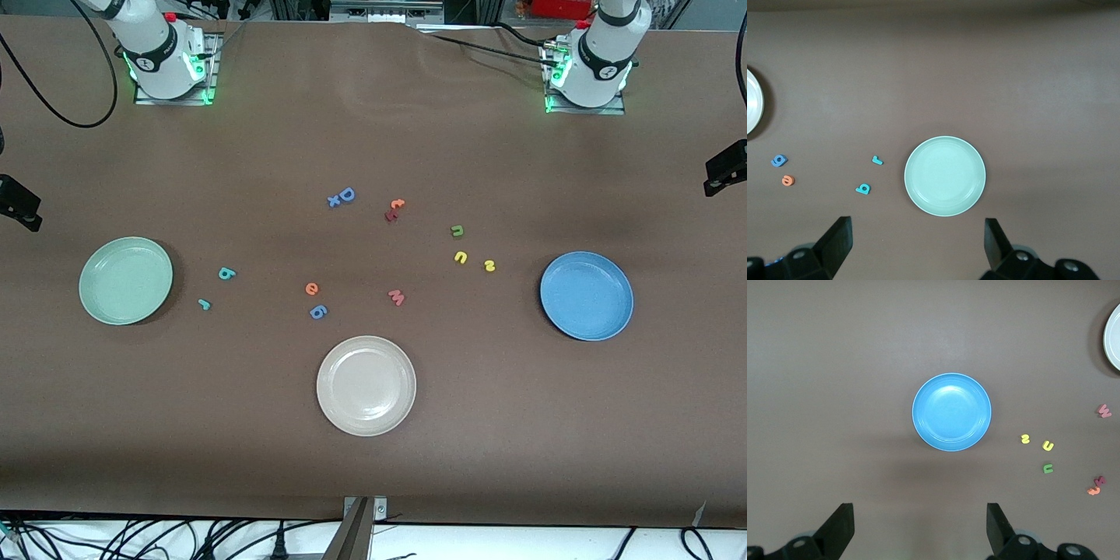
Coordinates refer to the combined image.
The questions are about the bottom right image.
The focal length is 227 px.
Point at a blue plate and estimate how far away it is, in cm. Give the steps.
Position in the image: (952, 412)
Opposite edges: (912, 412), (991, 412)
Size in pixels = 991 − 912 = 79 px
Actual size ≈ 19.8 cm
Distance from the camera = focal length × actual size / size in pixels = 227 × 19.8 / 79 = 56.9 cm
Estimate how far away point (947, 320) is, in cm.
55.4
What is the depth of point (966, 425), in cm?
58.5
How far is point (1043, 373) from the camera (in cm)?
57.3
